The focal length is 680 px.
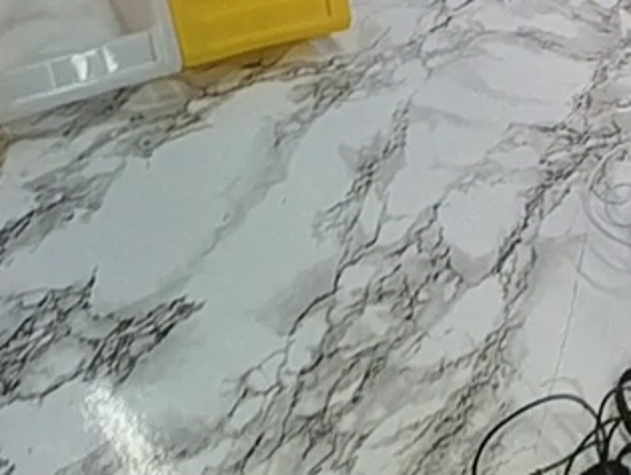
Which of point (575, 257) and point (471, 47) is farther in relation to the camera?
point (471, 47)

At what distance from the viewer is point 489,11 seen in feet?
1.686

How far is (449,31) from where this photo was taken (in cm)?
48.8

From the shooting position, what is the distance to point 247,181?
15.00 inches

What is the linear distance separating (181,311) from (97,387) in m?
0.057

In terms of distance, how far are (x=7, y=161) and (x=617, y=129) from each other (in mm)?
414

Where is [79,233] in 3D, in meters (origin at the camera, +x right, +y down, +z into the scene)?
(-0.125, -0.001, 0.344)

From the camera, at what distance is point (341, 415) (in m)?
0.313

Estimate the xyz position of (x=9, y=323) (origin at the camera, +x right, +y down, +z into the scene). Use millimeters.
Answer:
(-150, 45, 309)

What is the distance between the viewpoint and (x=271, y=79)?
1.408ft

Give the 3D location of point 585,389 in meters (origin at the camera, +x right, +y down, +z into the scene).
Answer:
(0.145, 0.082, 0.338)

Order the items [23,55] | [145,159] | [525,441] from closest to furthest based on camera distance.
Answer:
[525,441]
[145,159]
[23,55]

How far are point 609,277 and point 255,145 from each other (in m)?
0.228

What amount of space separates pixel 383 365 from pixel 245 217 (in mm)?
110

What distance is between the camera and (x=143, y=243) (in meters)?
0.347

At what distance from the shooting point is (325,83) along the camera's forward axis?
43.5cm

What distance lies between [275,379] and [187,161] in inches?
5.51

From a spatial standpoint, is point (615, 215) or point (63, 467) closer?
point (63, 467)

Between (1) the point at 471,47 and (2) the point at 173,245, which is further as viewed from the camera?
(1) the point at 471,47

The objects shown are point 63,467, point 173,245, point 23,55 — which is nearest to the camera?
point 63,467

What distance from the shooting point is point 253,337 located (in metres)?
0.328

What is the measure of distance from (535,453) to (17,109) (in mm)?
329

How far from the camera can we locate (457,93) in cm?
44.9
